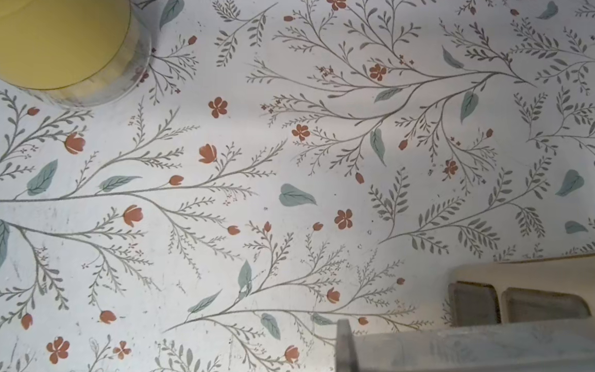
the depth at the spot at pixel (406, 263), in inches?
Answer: 11.3
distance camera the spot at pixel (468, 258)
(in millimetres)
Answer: 285
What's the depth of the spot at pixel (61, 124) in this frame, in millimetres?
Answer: 316
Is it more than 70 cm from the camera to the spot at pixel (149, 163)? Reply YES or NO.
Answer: NO.
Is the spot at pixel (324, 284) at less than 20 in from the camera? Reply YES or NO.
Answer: YES.
